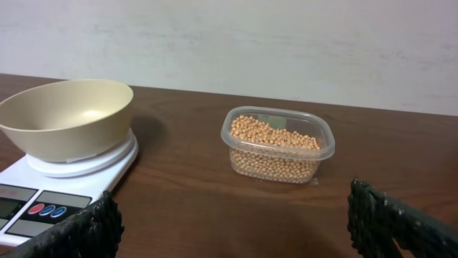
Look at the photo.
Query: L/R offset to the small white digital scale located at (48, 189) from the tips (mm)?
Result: 223 millimetres to the left
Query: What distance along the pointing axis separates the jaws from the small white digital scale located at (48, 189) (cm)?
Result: around 15.5 centimetres
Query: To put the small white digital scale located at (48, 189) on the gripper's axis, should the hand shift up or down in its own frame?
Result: down
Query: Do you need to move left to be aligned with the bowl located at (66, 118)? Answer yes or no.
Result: yes
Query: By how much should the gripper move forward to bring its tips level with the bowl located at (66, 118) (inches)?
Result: around 10.9 inches
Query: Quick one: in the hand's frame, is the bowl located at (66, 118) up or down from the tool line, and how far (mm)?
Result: 73 millimetres down
